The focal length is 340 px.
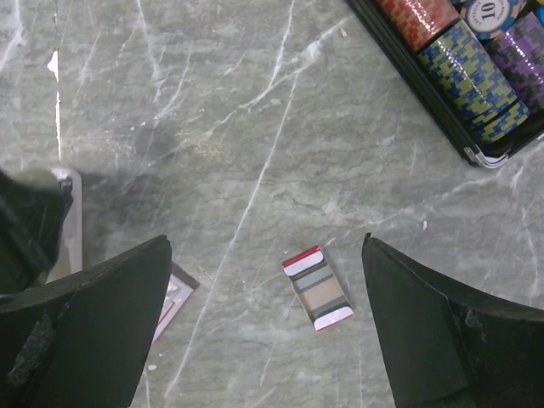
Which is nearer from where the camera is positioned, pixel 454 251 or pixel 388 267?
pixel 388 267

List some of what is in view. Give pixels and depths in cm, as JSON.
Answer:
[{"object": "small open box", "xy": [317, 288], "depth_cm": 30.6}]

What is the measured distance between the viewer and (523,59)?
0.824ft

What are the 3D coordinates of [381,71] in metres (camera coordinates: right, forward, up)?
(0.091, 0.294, 0.115)

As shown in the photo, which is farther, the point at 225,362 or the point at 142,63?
the point at 225,362

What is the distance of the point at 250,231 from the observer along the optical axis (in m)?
0.308

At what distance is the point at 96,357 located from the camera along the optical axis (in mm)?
89

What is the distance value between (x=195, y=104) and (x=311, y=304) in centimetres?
21.1

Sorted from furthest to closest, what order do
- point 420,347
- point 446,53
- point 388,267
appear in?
point 446,53 → point 388,267 → point 420,347

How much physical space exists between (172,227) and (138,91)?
127 millimetres

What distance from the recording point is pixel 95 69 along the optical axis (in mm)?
298

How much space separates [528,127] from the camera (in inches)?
10.09

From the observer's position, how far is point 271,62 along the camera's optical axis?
0.969 ft

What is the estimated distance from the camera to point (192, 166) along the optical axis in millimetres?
304

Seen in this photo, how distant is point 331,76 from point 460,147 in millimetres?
126

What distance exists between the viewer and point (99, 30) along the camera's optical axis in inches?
11.63

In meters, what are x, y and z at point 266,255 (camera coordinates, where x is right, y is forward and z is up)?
(-0.011, 0.309, -0.049)

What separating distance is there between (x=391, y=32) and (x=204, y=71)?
6.30 inches
